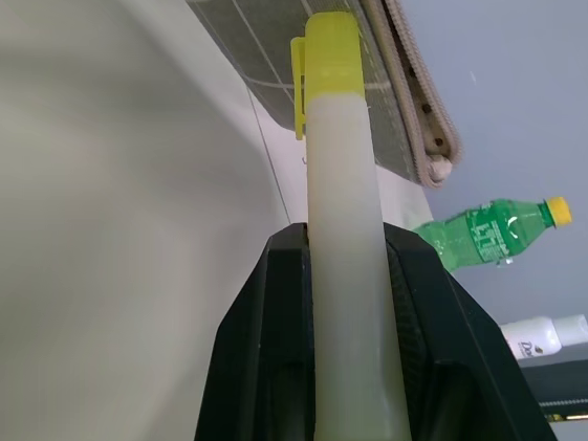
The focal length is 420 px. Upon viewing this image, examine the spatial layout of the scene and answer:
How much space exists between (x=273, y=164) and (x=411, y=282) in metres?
0.226

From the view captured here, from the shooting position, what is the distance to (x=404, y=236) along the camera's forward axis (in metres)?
0.082

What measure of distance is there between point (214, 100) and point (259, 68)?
96mm

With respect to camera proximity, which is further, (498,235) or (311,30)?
(498,235)

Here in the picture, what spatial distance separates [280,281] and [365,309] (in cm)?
1.5

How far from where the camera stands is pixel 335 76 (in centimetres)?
10.0

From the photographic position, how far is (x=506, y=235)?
426 mm

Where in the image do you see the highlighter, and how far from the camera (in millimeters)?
(347, 237), 76 millimeters

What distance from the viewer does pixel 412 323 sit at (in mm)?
63

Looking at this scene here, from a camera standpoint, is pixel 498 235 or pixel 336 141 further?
pixel 498 235

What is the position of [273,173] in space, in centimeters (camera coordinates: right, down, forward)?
(-1.4, -3.2, 28.2)

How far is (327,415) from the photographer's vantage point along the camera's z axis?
65 mm

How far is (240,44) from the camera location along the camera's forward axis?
160 mm

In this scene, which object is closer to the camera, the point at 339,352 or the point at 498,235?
the point at 339,352

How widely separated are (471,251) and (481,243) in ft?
0.065

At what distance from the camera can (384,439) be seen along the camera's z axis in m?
0.062

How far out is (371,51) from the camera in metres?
0.116

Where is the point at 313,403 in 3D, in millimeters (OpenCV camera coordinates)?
(3, 28, 64)
